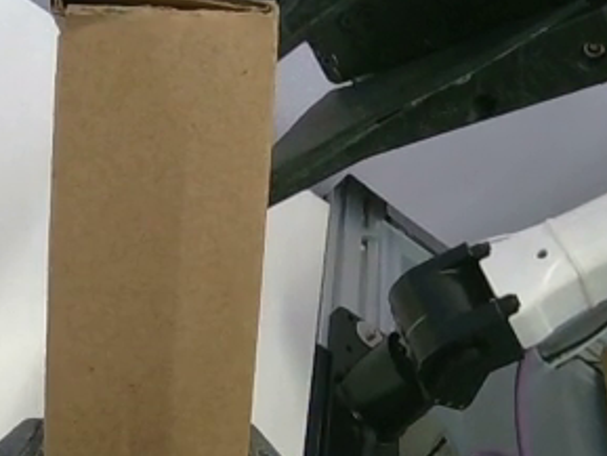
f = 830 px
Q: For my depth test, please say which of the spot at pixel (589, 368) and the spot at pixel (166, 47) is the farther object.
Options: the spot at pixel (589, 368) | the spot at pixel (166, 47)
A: the spot at pixel (589, 368)
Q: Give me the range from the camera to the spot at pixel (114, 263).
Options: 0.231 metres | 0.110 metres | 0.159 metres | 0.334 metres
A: 0.110 metres
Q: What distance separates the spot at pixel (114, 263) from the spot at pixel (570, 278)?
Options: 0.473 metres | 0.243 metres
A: 0.473 metres
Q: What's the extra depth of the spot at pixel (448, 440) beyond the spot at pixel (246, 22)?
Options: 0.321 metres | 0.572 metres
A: 0.572 metres
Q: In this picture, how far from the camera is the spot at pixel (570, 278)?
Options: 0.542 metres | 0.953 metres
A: 0.542 metres
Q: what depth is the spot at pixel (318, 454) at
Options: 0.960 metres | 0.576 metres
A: 0.576 metres
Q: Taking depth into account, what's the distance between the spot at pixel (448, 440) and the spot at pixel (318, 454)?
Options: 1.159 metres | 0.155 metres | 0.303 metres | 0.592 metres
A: 0.155 metres
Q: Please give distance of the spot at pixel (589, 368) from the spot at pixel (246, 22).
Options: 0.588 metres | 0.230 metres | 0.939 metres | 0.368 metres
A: 0.939 metres
